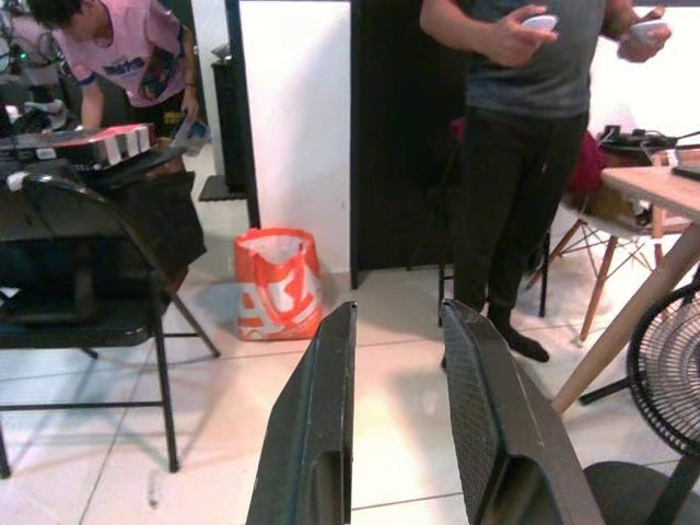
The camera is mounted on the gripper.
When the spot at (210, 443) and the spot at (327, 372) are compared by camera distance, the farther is the spot at (210, 443).
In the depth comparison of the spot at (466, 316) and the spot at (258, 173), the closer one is the spot at (466, 316).
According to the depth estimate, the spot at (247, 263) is four feet from the camera.
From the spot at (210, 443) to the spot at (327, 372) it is four feet.
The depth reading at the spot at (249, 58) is four feet.
